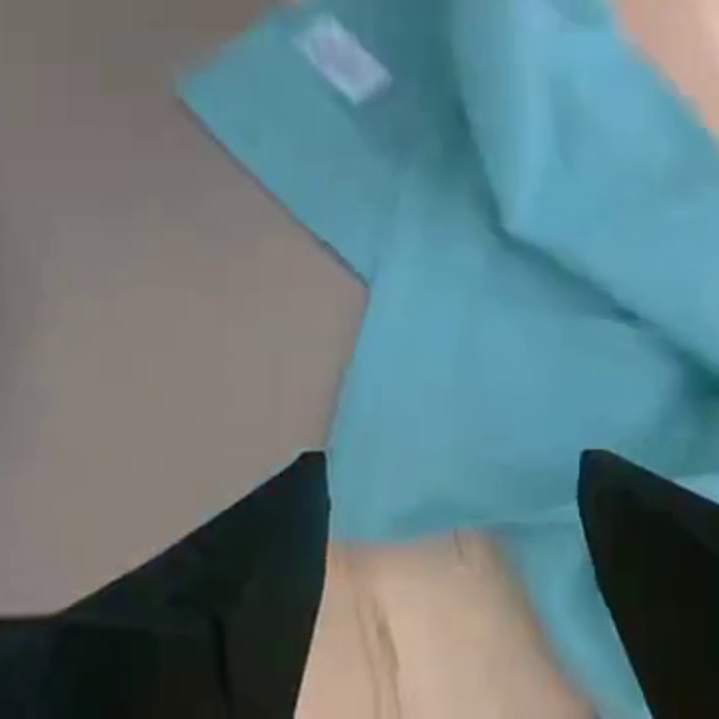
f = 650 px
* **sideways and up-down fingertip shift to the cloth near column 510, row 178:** 37 millimetres to the right, 34 millimetres up
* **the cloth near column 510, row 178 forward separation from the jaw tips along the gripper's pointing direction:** 177 millimetres
